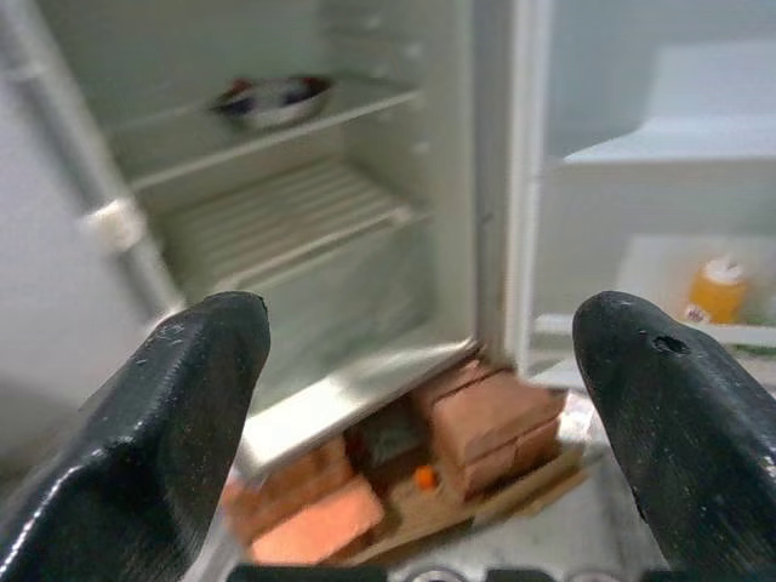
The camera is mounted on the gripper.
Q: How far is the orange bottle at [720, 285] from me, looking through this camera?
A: 592 mm
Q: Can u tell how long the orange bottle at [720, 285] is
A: 84 mm
